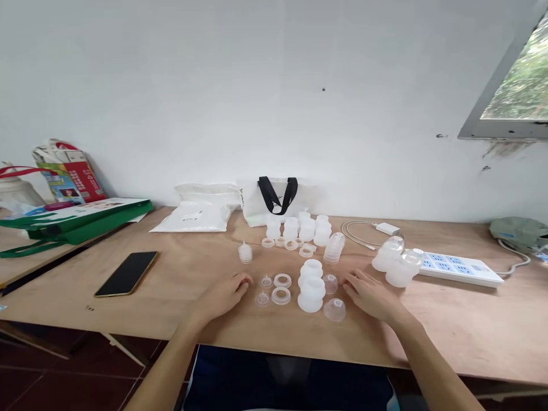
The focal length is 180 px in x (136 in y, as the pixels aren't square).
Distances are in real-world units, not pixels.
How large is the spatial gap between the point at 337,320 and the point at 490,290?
0.423 meters

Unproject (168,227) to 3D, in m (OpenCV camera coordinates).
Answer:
(-0.385, 0.109, 0.664)

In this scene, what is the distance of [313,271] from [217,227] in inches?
15.71

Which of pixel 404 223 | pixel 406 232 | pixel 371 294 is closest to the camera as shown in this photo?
pixel 371 294

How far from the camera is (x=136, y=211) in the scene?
804 mm

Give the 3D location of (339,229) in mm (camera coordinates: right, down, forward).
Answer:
(259, 124, 719)

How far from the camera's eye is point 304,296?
0.362 meters

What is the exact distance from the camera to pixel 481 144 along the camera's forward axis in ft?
2.054

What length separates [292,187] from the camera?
1.991 feet

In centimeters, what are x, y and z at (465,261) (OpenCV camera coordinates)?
(54.1, 20.9, 51.1)

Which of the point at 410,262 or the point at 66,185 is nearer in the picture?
the point at 410,262

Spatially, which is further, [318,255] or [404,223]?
[404,223]

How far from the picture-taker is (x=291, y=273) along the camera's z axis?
1.610 feet

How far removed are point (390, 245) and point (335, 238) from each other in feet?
0.435

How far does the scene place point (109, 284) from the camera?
0.440m

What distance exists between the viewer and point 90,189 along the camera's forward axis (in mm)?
792

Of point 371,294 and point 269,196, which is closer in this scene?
point 371,294

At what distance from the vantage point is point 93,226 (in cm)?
64.5

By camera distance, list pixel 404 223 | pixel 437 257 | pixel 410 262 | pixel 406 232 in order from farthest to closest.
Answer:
pixel 404 223 > pixel 406 232 > pixel 437 257 > pixel 410 262

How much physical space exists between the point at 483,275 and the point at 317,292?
470 millimetres

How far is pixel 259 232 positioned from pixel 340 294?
0.369m

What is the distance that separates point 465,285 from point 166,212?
1.042 metres

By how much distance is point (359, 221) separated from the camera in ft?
2.619
